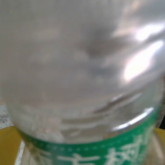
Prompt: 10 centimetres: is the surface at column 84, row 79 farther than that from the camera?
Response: Yes

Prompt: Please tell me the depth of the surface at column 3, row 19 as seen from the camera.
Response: 14 centimetres

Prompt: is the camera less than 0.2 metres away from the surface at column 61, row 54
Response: Yes

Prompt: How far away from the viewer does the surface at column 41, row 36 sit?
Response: 15 centimetres

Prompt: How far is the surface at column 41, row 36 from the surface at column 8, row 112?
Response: 19 centimetres

